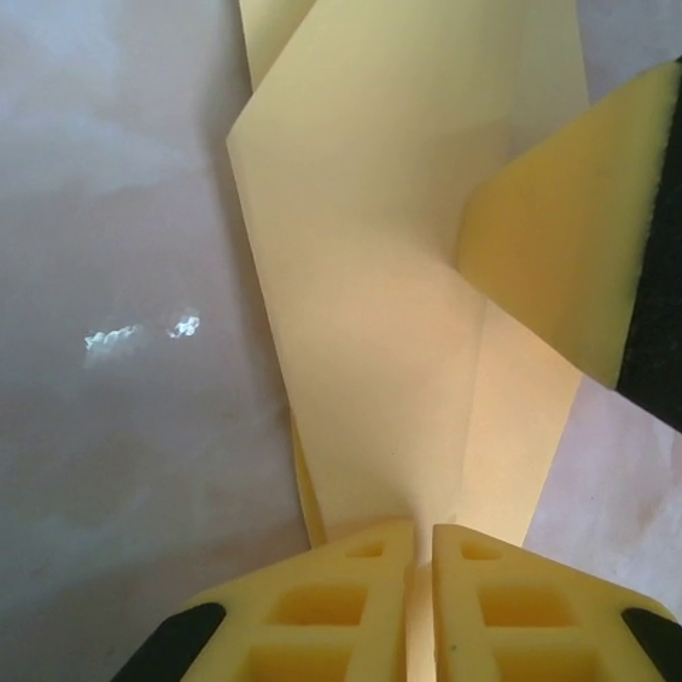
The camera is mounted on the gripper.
Query: the paper seen at (431, 404) relative to the jaws, all three axes please
Result: right 0.1 cm; up 1.5 cm; forward 2.2 cm
